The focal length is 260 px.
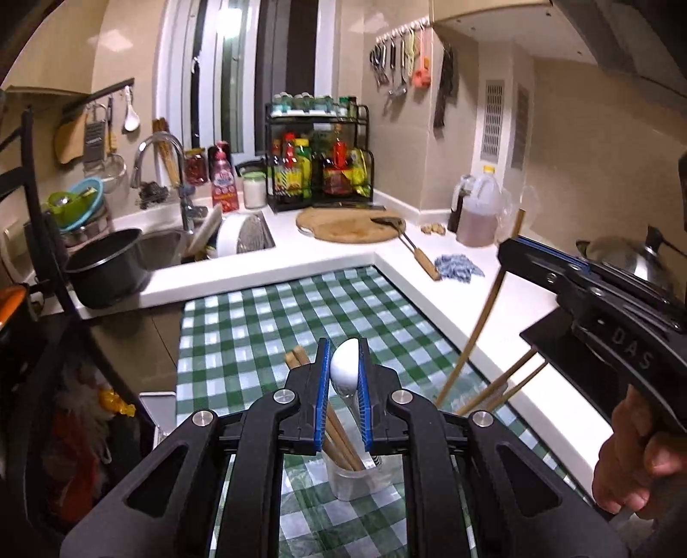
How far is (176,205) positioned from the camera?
889mm

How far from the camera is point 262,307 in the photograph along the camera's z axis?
21.26 inches

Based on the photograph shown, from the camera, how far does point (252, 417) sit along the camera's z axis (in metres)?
0.07

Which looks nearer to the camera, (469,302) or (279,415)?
(279,415)

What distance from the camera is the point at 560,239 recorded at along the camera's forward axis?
0.65 meters

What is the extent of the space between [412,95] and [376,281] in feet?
2.02

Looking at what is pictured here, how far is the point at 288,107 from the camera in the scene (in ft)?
2.58

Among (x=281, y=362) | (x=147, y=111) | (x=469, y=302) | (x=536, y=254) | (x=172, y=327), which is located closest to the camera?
(x=536, y=254)

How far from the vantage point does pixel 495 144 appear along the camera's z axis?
2.215 ft

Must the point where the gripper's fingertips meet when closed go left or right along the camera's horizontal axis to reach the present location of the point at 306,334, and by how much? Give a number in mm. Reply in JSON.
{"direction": "left", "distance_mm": 70}

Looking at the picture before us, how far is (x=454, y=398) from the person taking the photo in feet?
1.18

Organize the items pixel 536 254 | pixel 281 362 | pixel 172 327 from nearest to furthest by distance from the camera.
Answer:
pixel 536 254 < pixel 281 362 < pixel 172 327

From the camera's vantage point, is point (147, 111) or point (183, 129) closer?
point (147, 111)

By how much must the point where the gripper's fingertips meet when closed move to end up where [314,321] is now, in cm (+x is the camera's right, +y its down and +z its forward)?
(-5.9, 4.8, 38.1)

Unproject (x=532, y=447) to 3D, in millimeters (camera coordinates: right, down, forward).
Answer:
(281, 252, 258)

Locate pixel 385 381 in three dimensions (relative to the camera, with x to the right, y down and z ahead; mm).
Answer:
(15, 37, 90)

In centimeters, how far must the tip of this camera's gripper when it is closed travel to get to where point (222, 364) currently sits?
36.0

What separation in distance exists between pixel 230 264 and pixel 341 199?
552mm

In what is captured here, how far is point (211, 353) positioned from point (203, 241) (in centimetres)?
41.1

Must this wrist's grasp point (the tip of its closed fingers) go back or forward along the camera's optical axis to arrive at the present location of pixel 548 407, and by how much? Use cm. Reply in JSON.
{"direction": "forward", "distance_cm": 13.3}

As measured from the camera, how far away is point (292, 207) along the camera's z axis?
3.079 feet

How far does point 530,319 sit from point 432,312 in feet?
0.72

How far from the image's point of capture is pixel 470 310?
1.530ft

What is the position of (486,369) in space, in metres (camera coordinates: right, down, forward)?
(0.233, 0.149, 0.370)

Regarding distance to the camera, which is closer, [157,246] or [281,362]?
[281,362]

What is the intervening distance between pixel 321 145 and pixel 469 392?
3.193 ft

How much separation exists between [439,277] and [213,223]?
2.121 feet
